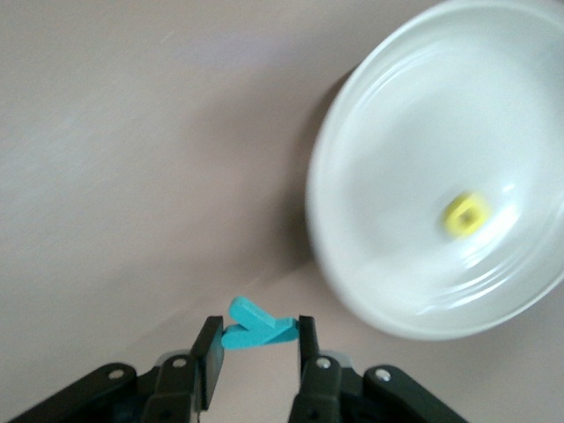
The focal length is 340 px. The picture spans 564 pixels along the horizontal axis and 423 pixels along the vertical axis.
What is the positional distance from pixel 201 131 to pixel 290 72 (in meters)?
0.060

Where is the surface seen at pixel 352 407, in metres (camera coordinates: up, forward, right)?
(-0.060, 0.105, 0.021)

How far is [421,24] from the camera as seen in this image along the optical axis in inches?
6.73

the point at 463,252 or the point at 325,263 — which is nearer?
the point at 325,263

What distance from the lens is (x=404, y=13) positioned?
191mm

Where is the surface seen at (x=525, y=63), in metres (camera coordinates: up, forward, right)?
(0.087, 0.198, 0.141)

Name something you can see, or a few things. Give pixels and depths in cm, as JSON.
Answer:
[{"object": "beige plate", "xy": [370, 132], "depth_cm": 19.8}]

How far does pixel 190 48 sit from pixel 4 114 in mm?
101

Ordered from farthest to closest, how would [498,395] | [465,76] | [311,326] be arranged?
1. [498,395]
2. [465,76]
3. [311,326]

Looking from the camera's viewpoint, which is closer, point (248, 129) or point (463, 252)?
point (248, 129)

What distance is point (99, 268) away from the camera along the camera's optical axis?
0.658 ft

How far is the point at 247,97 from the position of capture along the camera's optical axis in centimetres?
18.9

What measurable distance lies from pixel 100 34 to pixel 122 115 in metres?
0.040

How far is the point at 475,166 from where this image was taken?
0.216 meters

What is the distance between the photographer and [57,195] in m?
0.187

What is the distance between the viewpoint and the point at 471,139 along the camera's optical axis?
211mm

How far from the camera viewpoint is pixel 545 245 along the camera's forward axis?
232 millimetres

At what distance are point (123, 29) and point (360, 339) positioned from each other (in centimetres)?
23.9
